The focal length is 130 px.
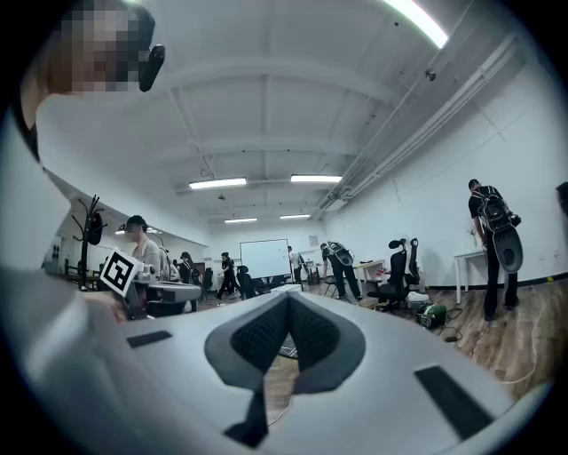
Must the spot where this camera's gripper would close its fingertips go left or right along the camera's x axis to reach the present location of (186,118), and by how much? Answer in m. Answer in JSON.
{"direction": "left", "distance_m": 1.959}

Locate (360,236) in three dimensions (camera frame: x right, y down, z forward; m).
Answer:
(2.486, 0.371, 4.247)

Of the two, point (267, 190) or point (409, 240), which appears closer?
point (409, 240)

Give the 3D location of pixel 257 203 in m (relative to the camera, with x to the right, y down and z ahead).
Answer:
(-1.189, -0.902, 5.137)

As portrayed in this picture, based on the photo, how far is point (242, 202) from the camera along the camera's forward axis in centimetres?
491.4

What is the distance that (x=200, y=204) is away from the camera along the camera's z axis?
4.556m

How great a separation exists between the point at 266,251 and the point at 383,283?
293.2 cm

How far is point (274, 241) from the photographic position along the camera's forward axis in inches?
134.50

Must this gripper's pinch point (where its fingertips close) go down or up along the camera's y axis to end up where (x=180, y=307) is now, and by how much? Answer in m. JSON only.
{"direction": "down", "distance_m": 0.101}

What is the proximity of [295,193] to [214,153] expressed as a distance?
303.6 cm

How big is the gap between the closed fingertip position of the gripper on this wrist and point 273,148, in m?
3.268

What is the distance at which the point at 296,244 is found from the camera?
18.352 ft

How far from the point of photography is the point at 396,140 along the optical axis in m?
2.341

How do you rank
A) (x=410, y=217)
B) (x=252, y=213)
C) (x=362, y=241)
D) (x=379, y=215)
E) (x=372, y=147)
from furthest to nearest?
(x=252, y=213)
(x=362, y=241)
(x=379, y=215)
(x=372, y=147)
(x=410, y=217)

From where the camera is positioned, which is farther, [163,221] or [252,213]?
[252,213]

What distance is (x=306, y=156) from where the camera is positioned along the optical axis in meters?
3.340

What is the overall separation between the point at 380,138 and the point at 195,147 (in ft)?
12.944

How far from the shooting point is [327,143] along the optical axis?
116.74 inches

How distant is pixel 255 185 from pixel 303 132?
2.060m

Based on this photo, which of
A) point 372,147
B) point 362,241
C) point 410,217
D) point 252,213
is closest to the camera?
point 410,217

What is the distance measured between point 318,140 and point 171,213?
4552 mm

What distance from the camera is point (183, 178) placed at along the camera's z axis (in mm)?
3161

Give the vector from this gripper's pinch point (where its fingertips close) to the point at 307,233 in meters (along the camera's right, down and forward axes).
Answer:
(0.857, 0.266, 5.690)

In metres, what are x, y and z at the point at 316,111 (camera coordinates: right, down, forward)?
(0.578, -2.342, 2.218)

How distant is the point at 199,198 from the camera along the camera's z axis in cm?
415.9

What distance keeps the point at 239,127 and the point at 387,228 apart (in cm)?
433.9
